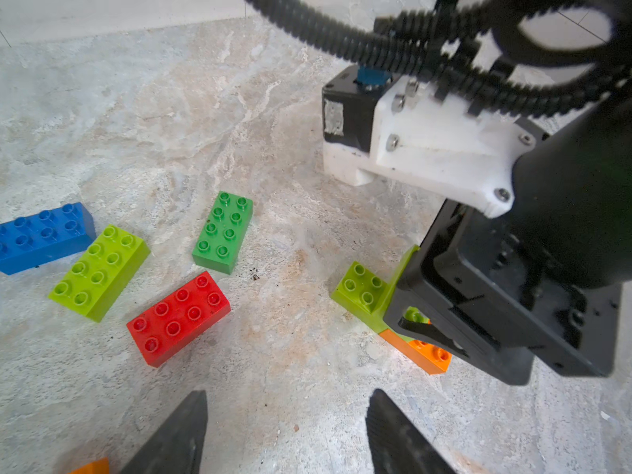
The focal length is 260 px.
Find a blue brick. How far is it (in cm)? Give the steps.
Location: (31, 241)
Edges: (33, 215), (46, 262)
Size in pixels = sqrt((46 - 33)**2 + (262 - 215)**2) = 49 px
Physical size ~ 3.5 cm
Distance from the camera = focal length * physical size / size in pixels = 260 * 3.5 / 49 = 18.6 cm
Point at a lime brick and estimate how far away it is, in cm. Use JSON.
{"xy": [89, 288], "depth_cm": 18.4}
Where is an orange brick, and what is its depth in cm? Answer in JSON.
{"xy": [428, 356], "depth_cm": 18.8}
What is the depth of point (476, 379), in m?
0.203
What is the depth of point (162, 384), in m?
0.179
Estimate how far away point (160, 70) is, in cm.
33.1
